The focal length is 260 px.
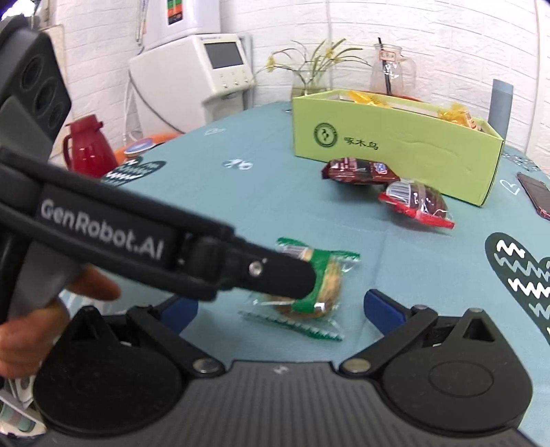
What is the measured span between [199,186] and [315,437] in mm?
314

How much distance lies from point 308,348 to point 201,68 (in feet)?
2.541

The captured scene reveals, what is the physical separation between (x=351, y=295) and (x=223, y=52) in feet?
2.730

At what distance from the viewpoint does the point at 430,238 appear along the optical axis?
212 mm

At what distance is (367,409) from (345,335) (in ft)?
0.365

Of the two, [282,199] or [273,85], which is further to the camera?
[273,85]

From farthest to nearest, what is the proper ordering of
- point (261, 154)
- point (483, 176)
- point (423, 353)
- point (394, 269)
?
1. point (261, 154)
2. point (483, 176)
3. point (394, 269)
4. point (423, 353)

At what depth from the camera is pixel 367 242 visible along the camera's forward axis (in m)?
0.213

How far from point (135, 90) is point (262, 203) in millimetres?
937

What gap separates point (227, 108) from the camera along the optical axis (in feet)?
2.646

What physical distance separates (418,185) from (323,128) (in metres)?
0.156

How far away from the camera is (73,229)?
4.7 centimetres

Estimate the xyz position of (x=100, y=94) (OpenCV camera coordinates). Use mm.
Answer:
(-748, -552, 734)

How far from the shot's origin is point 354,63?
643 millimetres

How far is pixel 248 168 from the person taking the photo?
0.346 metres

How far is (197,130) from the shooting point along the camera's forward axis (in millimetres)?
558

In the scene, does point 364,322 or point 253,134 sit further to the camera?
point 253,134

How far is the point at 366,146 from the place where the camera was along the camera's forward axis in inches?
11.88

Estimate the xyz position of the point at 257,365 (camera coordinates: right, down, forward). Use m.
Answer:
(-0.006, 0.033, 0.056)

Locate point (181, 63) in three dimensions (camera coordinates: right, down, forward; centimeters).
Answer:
(-32.4, -52.3, 63.8)

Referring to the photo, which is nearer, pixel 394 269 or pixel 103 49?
pixel 394 269

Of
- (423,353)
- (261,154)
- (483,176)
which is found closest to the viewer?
(423,353)

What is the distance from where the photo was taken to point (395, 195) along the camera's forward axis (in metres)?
0.217
